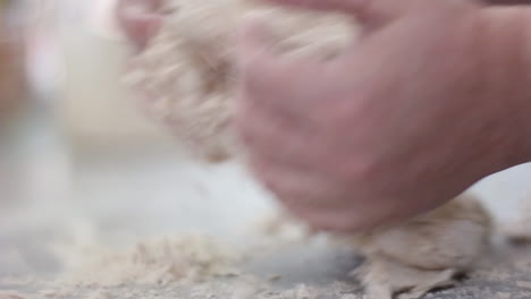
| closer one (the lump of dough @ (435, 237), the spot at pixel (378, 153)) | The spot at pixel (378, 153) |
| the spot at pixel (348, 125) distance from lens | 40 centimeters |
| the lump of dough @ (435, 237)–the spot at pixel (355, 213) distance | 13 centimeters |
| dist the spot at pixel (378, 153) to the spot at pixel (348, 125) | 2 centimeters |
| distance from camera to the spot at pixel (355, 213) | 42 centimeters |
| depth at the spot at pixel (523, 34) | 41 centimeters |
